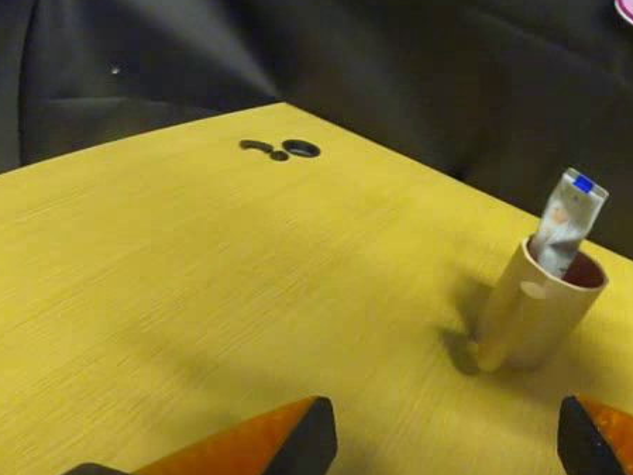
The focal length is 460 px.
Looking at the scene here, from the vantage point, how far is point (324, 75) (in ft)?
2.056

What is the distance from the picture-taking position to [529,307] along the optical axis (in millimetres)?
275

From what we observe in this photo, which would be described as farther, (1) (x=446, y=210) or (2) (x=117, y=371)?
(1) (x=446, y=210)

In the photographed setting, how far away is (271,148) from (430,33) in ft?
0.852

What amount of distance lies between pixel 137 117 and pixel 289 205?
0.415 metres

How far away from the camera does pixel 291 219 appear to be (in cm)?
44.4

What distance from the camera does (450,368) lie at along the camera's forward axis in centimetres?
30.6

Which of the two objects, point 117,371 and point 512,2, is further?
point 512,2

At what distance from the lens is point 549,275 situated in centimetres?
27.9

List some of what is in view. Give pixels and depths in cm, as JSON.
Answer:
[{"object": "tan cup", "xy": [536, 306], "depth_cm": 27.3}, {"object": "wooden desktop", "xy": [145, 310], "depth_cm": 30.1}, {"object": "toothpaste tube", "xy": [568, 219], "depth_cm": 29.4}]

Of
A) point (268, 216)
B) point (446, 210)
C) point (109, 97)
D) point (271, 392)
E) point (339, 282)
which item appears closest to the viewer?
point (271, 392)

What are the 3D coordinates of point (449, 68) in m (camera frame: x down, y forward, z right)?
(-0.243, 0.513, 0.157)

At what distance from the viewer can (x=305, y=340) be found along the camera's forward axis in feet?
1.014

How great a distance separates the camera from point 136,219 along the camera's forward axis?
38.7cm

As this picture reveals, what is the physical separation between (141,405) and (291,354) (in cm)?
10.9

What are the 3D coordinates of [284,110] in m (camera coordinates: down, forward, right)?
(-0.222, 0.688, -0.059)

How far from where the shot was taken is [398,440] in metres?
0.245

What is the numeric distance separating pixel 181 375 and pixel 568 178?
12.38 inches
